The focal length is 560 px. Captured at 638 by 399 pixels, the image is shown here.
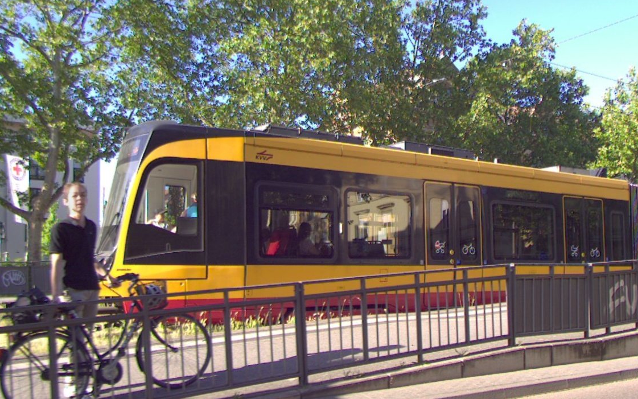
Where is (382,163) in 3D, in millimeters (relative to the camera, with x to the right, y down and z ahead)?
(1177, -633, 10472)

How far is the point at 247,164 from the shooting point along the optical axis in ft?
29.9

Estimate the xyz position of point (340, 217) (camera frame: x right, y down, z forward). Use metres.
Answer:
(0.48, 0.41, 12.58)

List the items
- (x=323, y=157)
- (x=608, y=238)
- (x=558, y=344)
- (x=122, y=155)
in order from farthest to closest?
1. (x=608, y=238)
2. (x=323, y=157)
3. (x=122, y=155)
4. (x=558, y=344)

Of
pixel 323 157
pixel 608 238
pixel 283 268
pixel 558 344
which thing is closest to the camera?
pixel 558 344

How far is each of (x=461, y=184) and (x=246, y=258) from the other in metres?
5.00

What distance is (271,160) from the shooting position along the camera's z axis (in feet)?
30.7

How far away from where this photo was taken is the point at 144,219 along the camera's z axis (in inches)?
408

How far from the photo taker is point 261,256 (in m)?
9.12

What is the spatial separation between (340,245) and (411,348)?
3.92 meters

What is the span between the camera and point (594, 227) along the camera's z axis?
13.2 m

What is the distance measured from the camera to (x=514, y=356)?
6.42 m

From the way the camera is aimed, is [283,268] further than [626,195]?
No

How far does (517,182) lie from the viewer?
12256 millimetres

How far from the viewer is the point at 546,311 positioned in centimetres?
696

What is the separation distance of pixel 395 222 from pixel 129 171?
195 inches

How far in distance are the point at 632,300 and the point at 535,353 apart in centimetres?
236

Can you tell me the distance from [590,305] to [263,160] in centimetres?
530

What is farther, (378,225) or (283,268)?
(378,225)

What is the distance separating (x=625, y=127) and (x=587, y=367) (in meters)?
25.9

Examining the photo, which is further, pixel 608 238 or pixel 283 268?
pixel 608 238

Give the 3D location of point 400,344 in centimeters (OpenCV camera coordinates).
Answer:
(99, 168, 666)

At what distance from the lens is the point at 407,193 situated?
10727 millimetres
